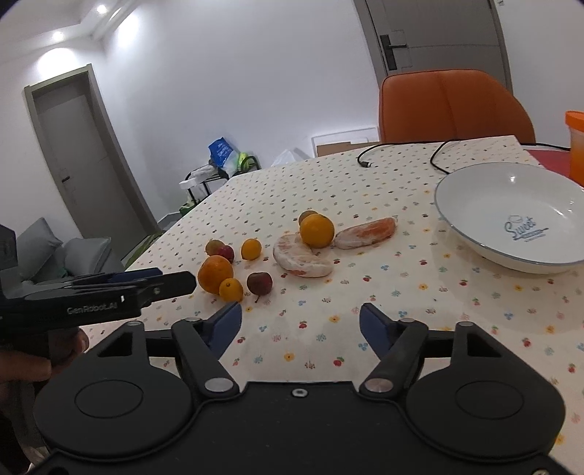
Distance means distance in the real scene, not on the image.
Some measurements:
I want to know how far the point at <348, 46> is from the point at <95, 137>. 95.7 inches
Guess how far the point at <95, 137> is from the lens. 78.8 inches
If I drew a straight line from the point at <411, 184> to the point at <170, 371>, how long would it be? 15.0 inches
How far is the point at <209, 245> from where the picture was taken? 13.5 inches
I need to know which of the point at <314, 108> and the point at <170, 371> is farther from the camera. the point at <314, 108>
From where this photo was taken, how far away is the point at <411, 184>? 14.8 inches
